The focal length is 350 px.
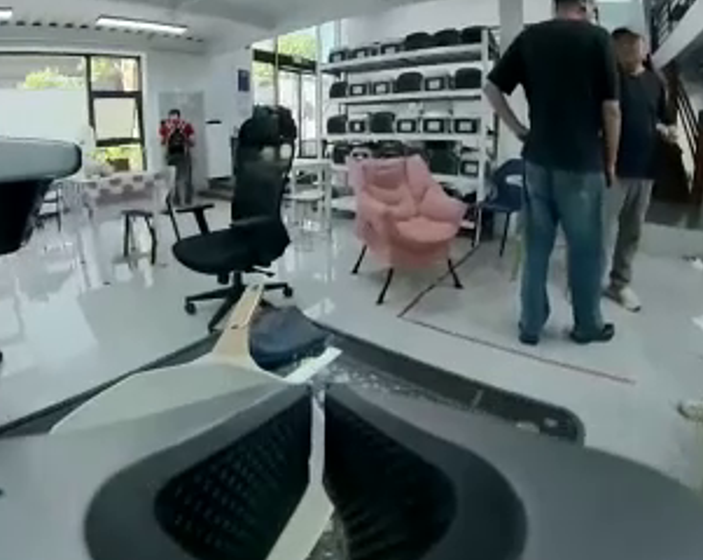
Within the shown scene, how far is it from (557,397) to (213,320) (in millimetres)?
1709

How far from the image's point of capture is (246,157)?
193.2cm

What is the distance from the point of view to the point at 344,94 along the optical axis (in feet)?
12.220

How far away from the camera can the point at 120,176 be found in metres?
2.190

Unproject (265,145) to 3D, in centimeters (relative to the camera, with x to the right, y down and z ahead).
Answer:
(-49.5, -76.4, 187.3)

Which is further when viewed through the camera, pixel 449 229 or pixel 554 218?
pixel 449 229

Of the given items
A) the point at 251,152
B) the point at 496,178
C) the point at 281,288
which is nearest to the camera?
the point at 251,152

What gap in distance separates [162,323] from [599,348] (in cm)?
245.3

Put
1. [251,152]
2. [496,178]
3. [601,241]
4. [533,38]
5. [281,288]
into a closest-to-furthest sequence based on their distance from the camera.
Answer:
1. [533,38]
2. [601,241]
3. [251,152]
4. [281,288]
5. [496,178]

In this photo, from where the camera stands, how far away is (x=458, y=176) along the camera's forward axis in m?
3.419

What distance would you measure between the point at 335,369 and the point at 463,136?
319.0 centimetres

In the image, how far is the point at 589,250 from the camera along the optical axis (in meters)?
1.549

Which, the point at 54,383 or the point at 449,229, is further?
the point at 449,229

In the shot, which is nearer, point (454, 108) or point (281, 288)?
point (281, 288)

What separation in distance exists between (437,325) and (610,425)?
100.1 cm

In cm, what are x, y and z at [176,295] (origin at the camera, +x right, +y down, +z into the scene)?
(-122.2, 13.7, 232.0)

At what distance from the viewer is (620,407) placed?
53.21 inches

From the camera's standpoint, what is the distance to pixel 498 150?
11.027 feet

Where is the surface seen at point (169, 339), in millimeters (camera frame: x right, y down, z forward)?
(-997, 358, 1826)

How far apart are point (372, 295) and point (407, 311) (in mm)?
310

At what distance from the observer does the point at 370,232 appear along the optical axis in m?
2.345

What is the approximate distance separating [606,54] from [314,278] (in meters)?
2.219

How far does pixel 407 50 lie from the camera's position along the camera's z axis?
316.3 cm
